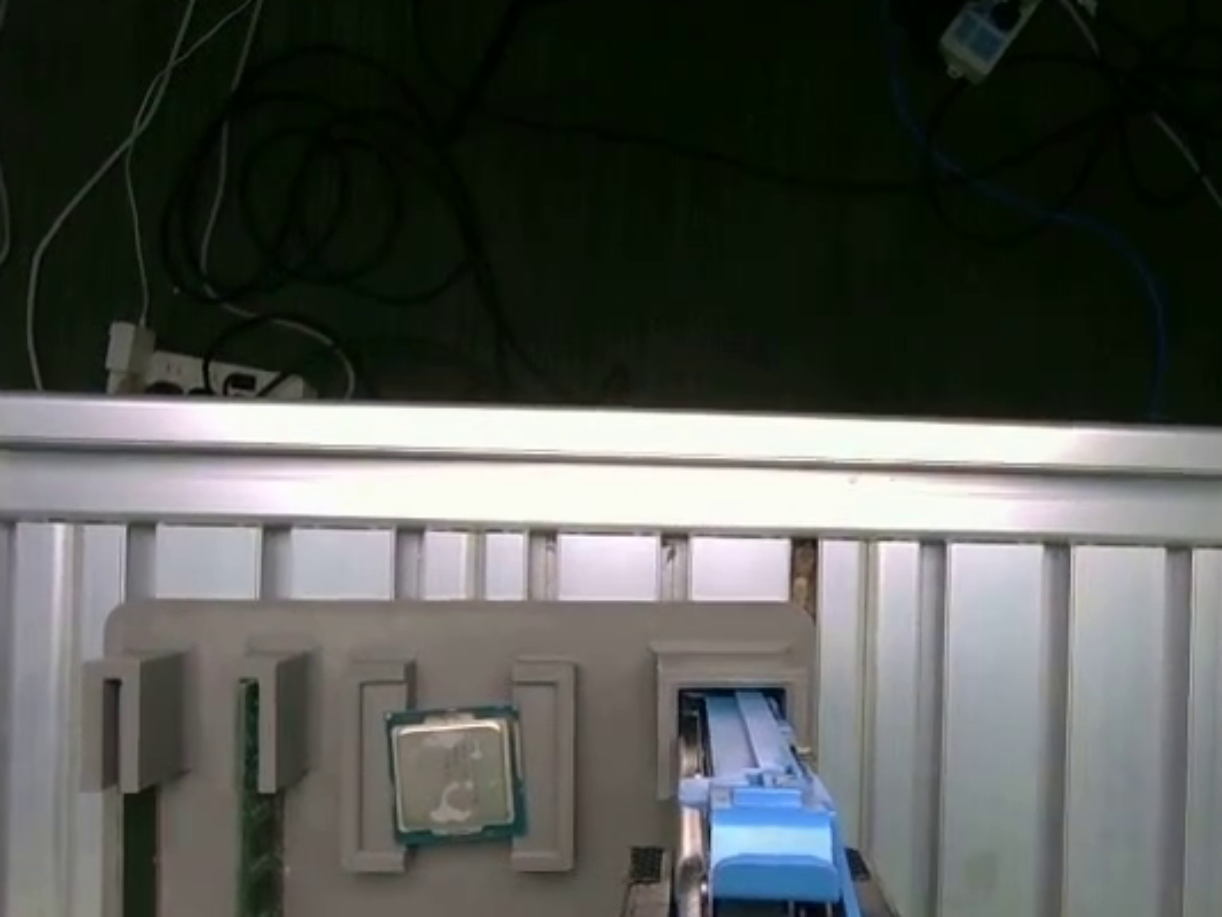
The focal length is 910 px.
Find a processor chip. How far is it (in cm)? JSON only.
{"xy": [457, 776], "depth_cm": 25.2}
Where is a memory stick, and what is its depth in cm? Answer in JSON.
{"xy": [260, 888], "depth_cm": 24.9}
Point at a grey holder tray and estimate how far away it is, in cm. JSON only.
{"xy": [317, 647], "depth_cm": 25.9}
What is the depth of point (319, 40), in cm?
110.8
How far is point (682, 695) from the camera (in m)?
0.25
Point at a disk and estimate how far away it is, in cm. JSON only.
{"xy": [778, 897], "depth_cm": 12.5}
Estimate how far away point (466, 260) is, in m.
1.11
